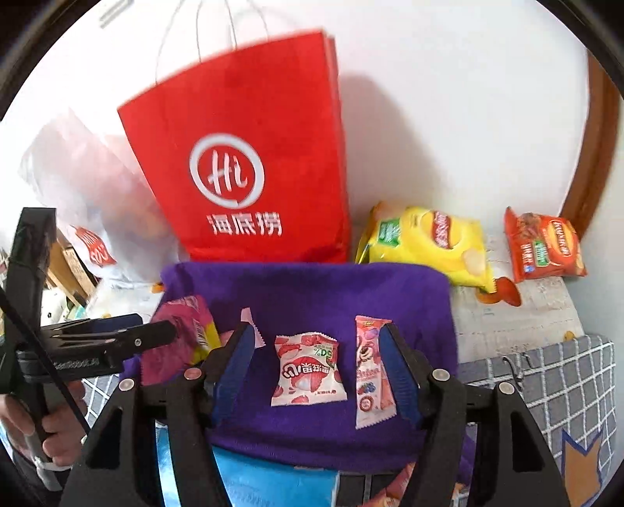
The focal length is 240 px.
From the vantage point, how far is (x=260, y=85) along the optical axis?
144 millimetres

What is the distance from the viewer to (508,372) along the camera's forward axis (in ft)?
0.578

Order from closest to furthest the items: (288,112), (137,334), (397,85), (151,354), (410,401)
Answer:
1. (410,401)
2. (137,334)
3. (288,112)
4. (151,354)
5. (397,85)

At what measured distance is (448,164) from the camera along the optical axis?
283 millimetres

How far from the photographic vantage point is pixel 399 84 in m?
0.217

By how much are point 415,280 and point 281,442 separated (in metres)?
0.210

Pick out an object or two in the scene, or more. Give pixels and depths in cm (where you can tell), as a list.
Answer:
- red paper bag (250,156): 19.6 cm
- purple towel (312,289): 28.1 cm
- yellow chip bag (429,242): 27.5 cm
- pink stick packet (371,371): 18.9 cm
- strawberry candy packet (308,371): 20.4 cm
- magenta packet (179,335)

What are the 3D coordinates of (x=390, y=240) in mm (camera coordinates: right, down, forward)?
(88, -29, 277)

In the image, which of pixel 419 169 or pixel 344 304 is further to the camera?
pixel 419 169

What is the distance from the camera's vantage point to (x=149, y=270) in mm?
306

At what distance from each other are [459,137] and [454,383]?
32.1cm

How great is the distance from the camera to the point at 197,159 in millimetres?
202

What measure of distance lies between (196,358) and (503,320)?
0.358m

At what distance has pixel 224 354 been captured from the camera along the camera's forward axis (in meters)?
0.085

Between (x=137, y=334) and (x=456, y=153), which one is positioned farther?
(x=456, y=153)

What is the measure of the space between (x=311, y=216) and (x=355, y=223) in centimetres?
14.8

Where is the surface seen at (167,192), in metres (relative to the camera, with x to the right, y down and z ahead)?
(-0.176, -0.086, 0.236)

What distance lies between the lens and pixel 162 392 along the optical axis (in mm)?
64
